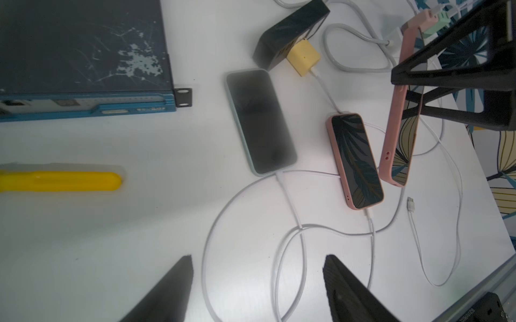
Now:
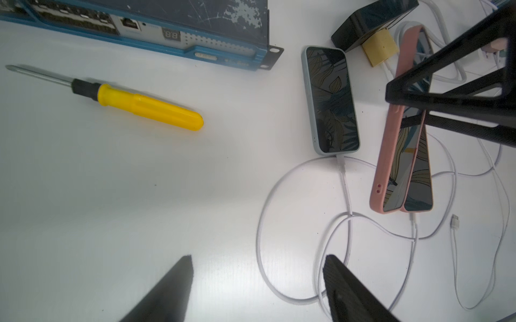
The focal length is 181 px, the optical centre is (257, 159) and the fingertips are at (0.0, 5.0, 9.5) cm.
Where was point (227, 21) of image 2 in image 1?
[122, 76]
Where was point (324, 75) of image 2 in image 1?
[248, 99]
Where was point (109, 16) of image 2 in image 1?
out of view
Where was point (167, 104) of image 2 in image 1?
[73, 173]
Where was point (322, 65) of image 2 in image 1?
[244, 89]
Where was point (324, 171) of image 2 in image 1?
[266, 192]
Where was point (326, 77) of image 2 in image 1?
[250, 100]
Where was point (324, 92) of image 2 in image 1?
[250, 115]
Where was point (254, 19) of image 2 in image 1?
[153, 68]
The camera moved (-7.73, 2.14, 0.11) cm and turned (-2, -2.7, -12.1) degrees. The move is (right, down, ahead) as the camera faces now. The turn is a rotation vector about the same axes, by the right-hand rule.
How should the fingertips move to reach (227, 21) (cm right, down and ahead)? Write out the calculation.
Match in image 1: (122, 76)
Lens distortion: small
With the camera's turn undone = (122, 76) rotated by (2, 2.7, 12.1) degrees = (153, 46)
Parallax in x = 153 − 227 = -74 px
Pixels from centre = 153 − 257 = -104 px
Depth = (focal length × move right − pixels from centre × move ahead) / parallax = (181 × (-7.73) − (-104) × 0.11) / (-74) = (-1399.13 − (-11.44)) / (-74) = -1387.69 / (-74) = 18.8 cm
Right of the camera ≈ -3.1 cm
Down from the camera ≈ -13.6 cm
From the fingertips = (right, down, depth) − fingertips = (-3.1, -13.6, 18.8) − (0.0, 5.0, 9.5) = (-3.1, -18.6, 9.3) cm
If I closed now, would that point be between the fingertips? no
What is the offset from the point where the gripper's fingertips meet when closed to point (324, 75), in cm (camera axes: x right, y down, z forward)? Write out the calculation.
Match in image 1: (248, 99)
Lens distortion: small
With the camera's turn undone = (248, 99) rotated by (2, 2.7, 12.1) degrees = (270, 92)
Parallax in x = 270 − 324 = -54 px
Pixels from centre = 270 − 257 = 13 px
Depth = (focal length × move right − pixels from centre × move ahead) / parallax = (181 × (-7.73) − 13 × 0.11) / (-54) = (-1399.13 − 1.43) / (-54) = -1400.56 / (-54) = 25.9 cm
Right of the camera ≈ 9.7 cm
Down from the camera ≈ -11.3 cm
From the fingertips = (right, down, depth) − fingertips = (9.7, -11.3, 25.9) − (0.0, 5.0, 9.5) = (9.7, -16.3, 16.4) cm
If I closed now, would that point be between the fingertips? no
